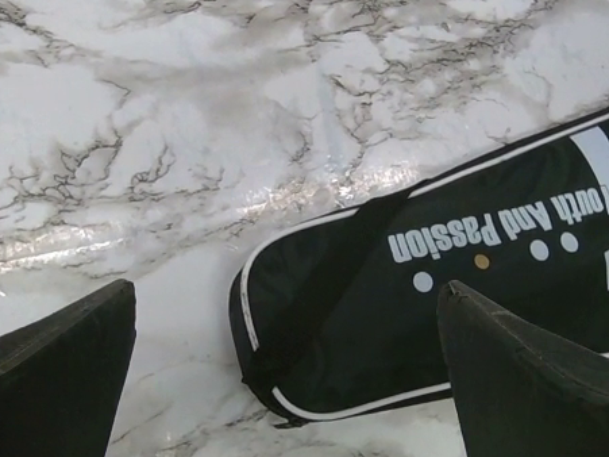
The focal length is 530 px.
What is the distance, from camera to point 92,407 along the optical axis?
119mm

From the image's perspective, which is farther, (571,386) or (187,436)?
(187,436)

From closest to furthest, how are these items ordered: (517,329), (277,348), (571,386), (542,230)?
(571,386)
(517,329)
(277,348)
(542,230)

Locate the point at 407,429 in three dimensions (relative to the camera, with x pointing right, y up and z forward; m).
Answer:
(0.059, -0.116, 0.305)

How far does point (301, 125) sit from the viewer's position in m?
0.309

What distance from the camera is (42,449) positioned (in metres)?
0.098

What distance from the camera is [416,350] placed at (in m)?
0.273

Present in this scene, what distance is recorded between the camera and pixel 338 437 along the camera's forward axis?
0.292 meters

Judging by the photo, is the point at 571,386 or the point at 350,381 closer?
the point at 571,386

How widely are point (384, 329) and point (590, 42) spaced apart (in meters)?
0.281

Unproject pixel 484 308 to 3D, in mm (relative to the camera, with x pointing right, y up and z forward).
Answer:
(41, -18, 119)

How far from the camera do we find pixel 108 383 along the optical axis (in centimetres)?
12.9

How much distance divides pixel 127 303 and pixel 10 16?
0.207 metres

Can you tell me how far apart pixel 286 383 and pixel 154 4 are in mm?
215

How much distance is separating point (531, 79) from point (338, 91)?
0.147m

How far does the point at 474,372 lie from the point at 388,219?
17.1 cm

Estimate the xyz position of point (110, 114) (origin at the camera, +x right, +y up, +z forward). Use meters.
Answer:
(-0.102, 0.060, 0.277)

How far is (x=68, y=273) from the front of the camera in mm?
262

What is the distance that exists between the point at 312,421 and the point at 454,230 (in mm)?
126

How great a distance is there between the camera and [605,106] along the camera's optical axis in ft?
1.254

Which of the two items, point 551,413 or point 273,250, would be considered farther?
point 273,250

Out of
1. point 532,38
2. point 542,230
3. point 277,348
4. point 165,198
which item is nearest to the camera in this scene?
point 277,348

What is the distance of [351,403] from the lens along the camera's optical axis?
261mm
